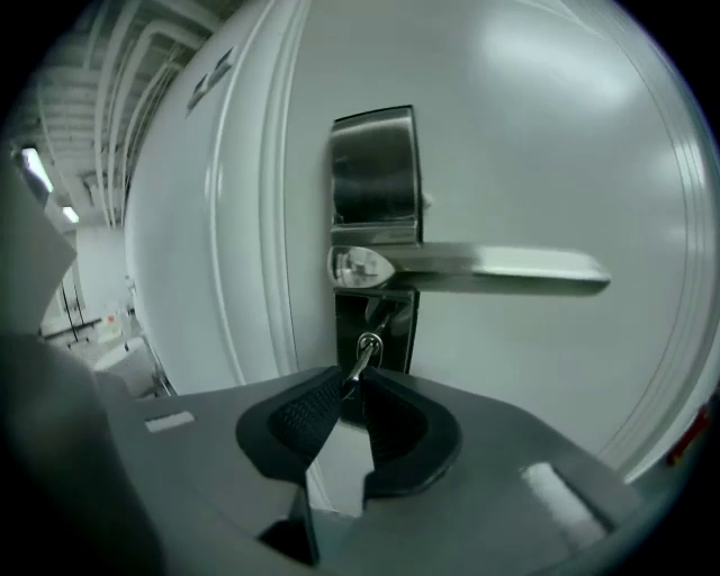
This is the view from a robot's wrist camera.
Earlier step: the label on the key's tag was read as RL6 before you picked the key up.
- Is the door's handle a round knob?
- No, it is a long lever handle.
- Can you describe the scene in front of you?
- A pale door with a metal lever handle and dark, shiny lock plates fills most of the view, and your gripper is holding a key at the keyhole. On the left, past the door frame, there is a bright room with pipes along the ceiling and lights.
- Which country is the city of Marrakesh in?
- Marrakesh is in Morocco.
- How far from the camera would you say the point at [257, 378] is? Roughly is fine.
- Somewhere near 20 cm.
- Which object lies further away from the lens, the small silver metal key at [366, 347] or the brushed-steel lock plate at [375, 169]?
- That's the small silver metal key.
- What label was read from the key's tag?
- RL6
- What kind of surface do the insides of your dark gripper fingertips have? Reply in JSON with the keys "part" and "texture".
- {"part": "inner fingertips", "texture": "small raised bumps or ridges"}
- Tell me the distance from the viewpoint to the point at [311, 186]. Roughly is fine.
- I'd estimate 14 cm.
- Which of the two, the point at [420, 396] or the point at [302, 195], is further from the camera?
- The point at [302, 195], it's more distant.
